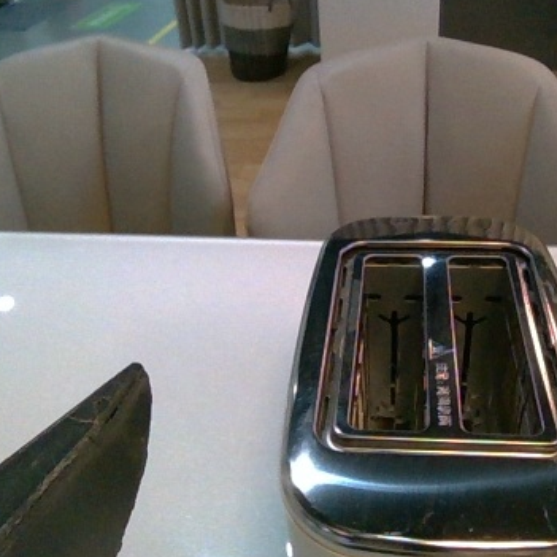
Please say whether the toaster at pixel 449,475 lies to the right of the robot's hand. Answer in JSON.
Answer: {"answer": true}
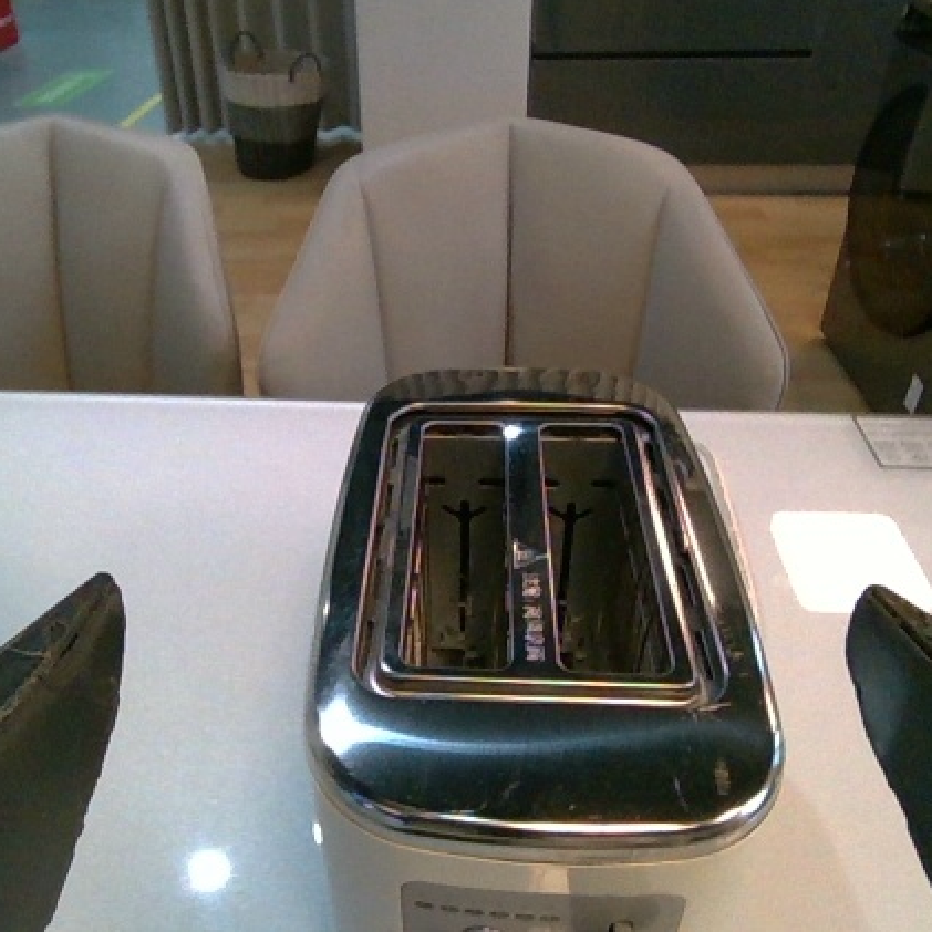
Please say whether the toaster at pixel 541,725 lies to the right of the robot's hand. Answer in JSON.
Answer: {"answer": true}
